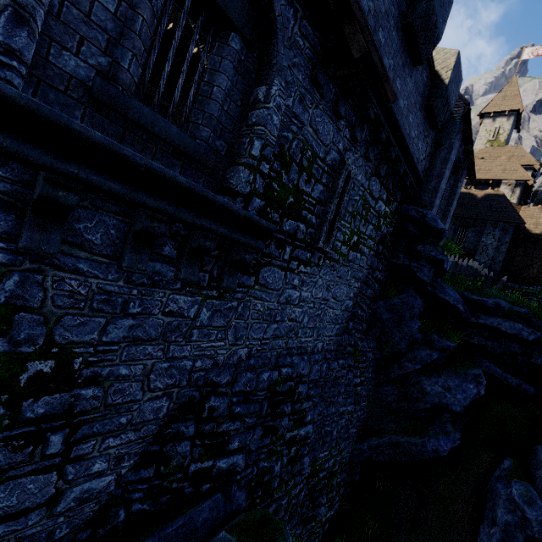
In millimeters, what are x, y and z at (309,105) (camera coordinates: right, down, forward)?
(793, -3408, 5578)

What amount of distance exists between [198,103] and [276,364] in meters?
5.86

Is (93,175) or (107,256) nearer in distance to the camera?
(93,175)

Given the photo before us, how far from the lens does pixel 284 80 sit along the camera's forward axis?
4.86 metres

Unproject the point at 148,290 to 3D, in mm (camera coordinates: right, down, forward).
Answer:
(-1838, 299, 4070)

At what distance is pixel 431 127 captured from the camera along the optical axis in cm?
979

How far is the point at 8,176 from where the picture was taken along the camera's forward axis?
2705 mm

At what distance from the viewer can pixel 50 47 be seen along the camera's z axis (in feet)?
9.71

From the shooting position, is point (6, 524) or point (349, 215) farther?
point (349, 215)

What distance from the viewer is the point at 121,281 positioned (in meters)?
3.75

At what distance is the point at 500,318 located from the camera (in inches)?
514

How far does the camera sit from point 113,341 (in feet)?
12.7

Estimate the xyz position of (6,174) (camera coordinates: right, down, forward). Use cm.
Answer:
(-263, -96, 269)

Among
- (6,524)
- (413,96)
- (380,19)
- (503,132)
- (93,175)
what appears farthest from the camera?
(503,132)

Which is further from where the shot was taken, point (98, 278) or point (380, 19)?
point (380, 19)

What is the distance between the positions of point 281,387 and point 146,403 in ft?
11.2

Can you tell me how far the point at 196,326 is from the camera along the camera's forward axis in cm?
489

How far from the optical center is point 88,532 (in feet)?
14.1

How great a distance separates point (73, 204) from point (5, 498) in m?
3.81

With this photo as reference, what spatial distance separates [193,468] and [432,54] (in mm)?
12825

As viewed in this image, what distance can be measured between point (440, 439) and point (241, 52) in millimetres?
14461

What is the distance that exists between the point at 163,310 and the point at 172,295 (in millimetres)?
260

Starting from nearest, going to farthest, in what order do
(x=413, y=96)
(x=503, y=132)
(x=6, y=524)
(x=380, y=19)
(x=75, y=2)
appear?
(x=75, y=2), (x=6, y=524), (x=380, y=19), (x=413, y=96), (x=503, y=132)
